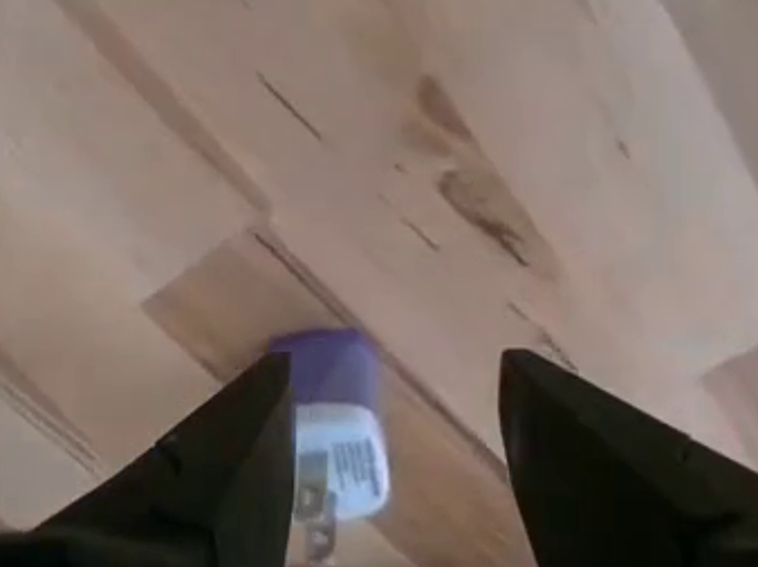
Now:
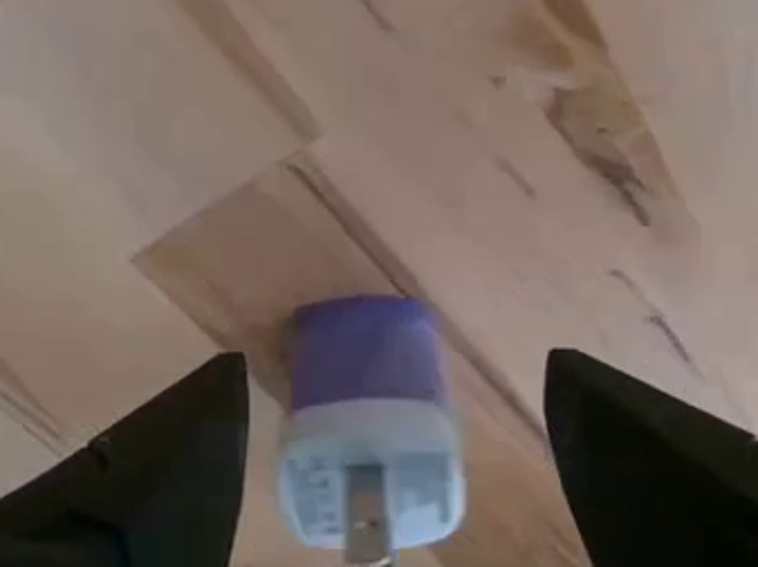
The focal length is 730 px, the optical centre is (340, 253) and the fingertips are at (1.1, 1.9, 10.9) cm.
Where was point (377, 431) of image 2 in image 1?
[327, 429]
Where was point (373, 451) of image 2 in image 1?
[323, 443]
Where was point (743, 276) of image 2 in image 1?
[606, 303]
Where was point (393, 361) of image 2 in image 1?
[340, 376]
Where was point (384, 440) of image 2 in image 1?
[330, 434]
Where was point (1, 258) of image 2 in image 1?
[39, 309]
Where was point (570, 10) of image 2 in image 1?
[447, 117]
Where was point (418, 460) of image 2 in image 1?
[353, 448]
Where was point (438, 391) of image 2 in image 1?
[373, 398]
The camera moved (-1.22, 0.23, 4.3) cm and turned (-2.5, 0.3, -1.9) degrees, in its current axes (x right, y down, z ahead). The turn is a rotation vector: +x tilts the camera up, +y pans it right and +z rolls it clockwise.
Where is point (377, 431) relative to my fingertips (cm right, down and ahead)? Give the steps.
In image 1: (327, 429)
Lens distortion: small
Without the rotation = (327, 429) rotated by (2.5, -0.3, 1.9) degrees = (318, 395)
Parallax in x = 318 - 377 = -59 px
Pixels from centre = 318 - 340 = -22 px
Depth = (focal length · move right - pixels from centre · move ahead) / parallax = (730 · (-1.22) - (-22) · 4.3) / (-59) = (-890.6 - (-94.6)) / (-59) = -796 / (-59) = 13.5 cm
Right of the camera = (x - centre x) · depth / focal length = (377 - 340) · 13.5 / 730 = 0.7 cm
Down from the camera = (y - centre y) · depth / focal length = (431 - 253) · 13.5 / 730 = 3.3 cm
From the fingertips = (right, down, depth) - fingertips = (0.7, 3.3, 13.5) - (1.1, 1.9, 10.9) = (-0.4, 1.4, 2.6) cm
Would closing now pinch that exact spot? no
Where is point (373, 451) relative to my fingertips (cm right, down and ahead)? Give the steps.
In image 1: (323, 443)
Lens distortion: small
Without the rotation = (323, 443) rotated by (2.5, -0.3, 1.9) degrees = (314, 409)
Parallax in x = 314 - 373 = -59 px
Pixels from centre = 314 - 340 = -26 px
Depth = (focal length · move right - pixels from centre · move ahead) / parallax = (730 · (-1.22) - (-26) · 4.3) / (-59) = (-890.6 - (-111.8)) / (-59) = -778.8 / (-59) = 13.2 cm
Right of the camera = (x - centre x) · depth / focal length = (373 - 340) · 13.2 / 730 = 0.6 cm
Down from the camera = (y - centre y) · depth / focal length = (451 - 253) · 13.2 / 730 = 3.6 cm
From the fingertips = (right, down, depth) - fingertips = (0.6, 3.6, 13.2) - (1.1, 1.9, 10.9) = (-0.5, 1.7, 2.3) cm
Would closing now pinch that exact spot? no
